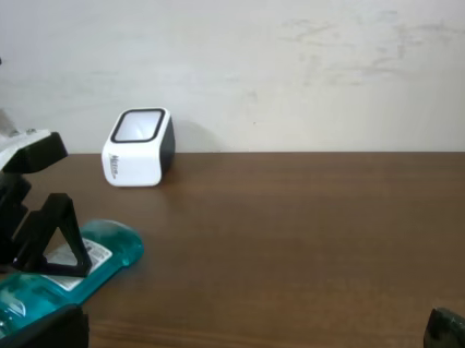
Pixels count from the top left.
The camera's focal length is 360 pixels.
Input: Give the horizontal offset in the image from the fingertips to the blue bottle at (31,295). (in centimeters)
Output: left 19.1
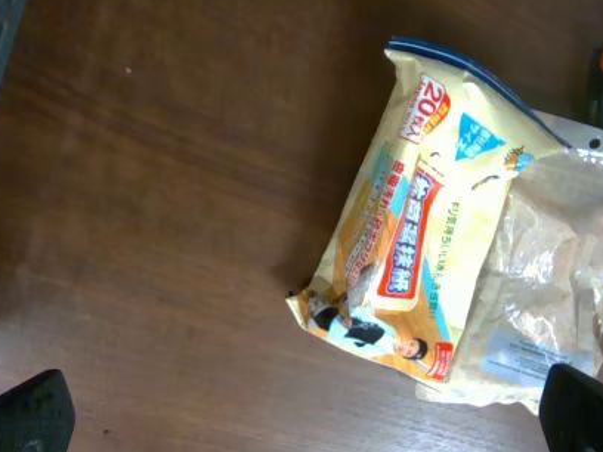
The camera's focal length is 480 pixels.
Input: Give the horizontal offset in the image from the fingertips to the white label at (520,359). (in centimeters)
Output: right 15.4
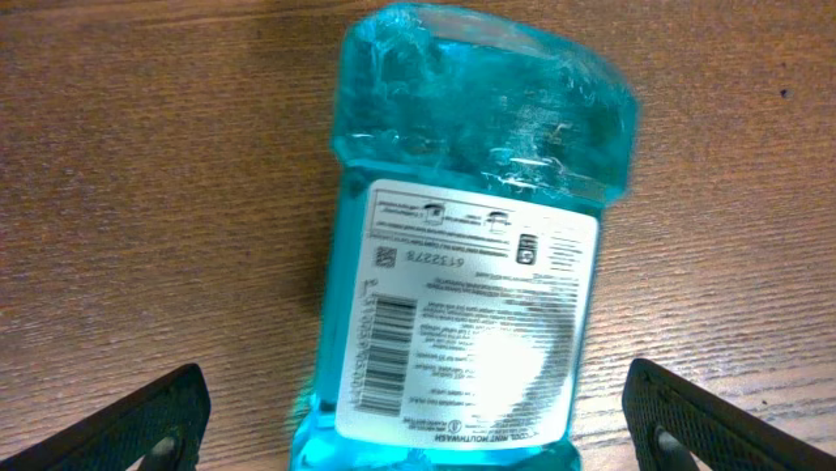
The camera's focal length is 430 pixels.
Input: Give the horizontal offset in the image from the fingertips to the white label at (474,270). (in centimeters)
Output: right 1.3
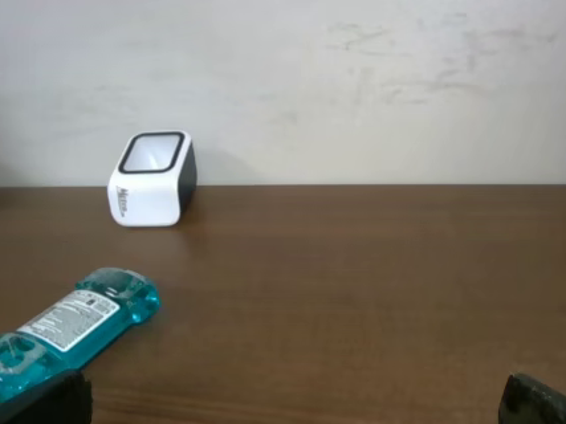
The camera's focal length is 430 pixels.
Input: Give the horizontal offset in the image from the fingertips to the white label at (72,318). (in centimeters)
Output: left 17.4
